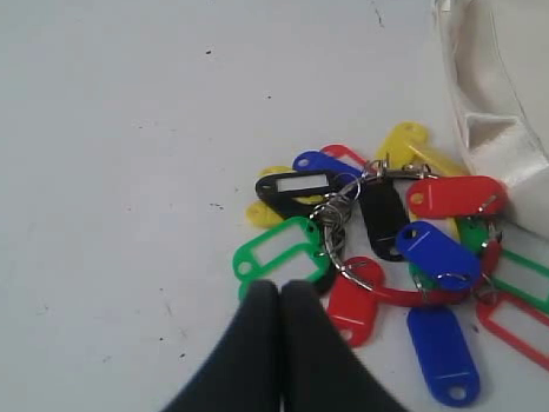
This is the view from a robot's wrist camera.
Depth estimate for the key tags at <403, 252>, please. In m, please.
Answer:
It's 0.282 meters away.
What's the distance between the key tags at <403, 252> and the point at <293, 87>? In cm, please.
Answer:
They're about 16.6 centimeters apart.
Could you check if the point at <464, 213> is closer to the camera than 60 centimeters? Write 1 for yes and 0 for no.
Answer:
1
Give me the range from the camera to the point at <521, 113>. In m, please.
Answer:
Around 0.303 meters.
